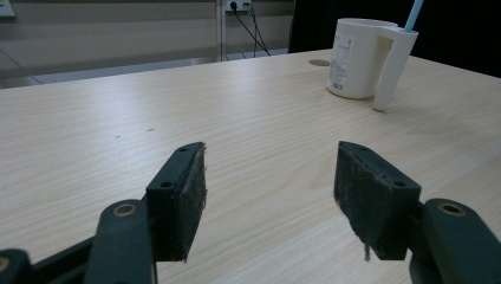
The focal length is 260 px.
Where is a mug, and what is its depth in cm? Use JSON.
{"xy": [372, 44], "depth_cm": 31.6}
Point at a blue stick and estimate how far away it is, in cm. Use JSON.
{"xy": [408, 26], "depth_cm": 28.7}
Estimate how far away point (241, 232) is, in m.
0.171
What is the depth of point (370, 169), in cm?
7.9
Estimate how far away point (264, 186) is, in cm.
20.9
